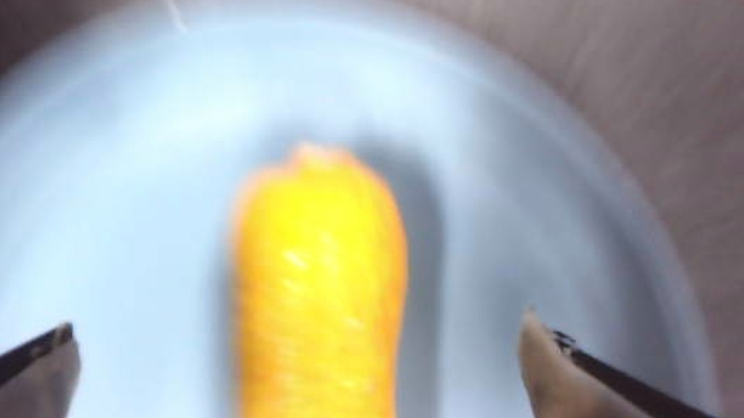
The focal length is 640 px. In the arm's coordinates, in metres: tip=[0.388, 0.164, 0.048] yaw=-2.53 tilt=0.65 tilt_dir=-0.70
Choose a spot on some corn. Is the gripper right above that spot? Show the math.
Corn: at (317, 376)
Going straight down, the gripper lands at: (303, 341)
Gap right in the image ≈ 0.003 m
Gap up in the image ≈ -0.007 m
Image right, in the arm's axes = (cos(yaw), sin(yaw)) = (cos(-2.53), sin(-2.53)) = (-0.819, -0.574)
Image up, in the arm's axes = (-sin(yaw), cos(yaw)) = (0.574, -0.819)
Move = gap right · image right + gap up · image up = 0.003 · (-0.819, -0.574) + (-0.007) · (0.574, -0.819) = (-0.006, 0.004) m
Target = tip + move = (0.388, 0.164) + (-0.006, 0.004) = (0.382, 0.168) m
Length of the move = √((-0.006)² + 0.004²) = 0.007 m
Lined up (within 0.02 m)? 0.007 < 0.02, so yes
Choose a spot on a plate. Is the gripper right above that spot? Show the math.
Plate: at (94, 205)
Going straight down, the gripper lands at: (303, 341)
Gap right in the image ≈ -0.065 m
Gap up in the image ≈ 0.040 m
Image right, in the arm's axes = (cos(yaw), sin(yaw)) = (cos(-2.53), sin(-2.53)) = (-0.819, -0.574)
Image up, in the arm's axes = (-sin(yaw), cos(yaw)) = (0.574, -0.819)
Move = gap right · image right + gap up · image up = -0.065 · (-0.819, -0.574) + 0.040 · (0.574, -0.819) = (0.076, 0.005) m
Target = tip + move = (0.388, 0.164) + (0.076, 0.005) = (0.464, 0.169) m
Length of the move = √(0.076² + 0.005²) = 0.076 m
Lined up (within 0.02 m)? 0.076 ≥ 0.02, so no
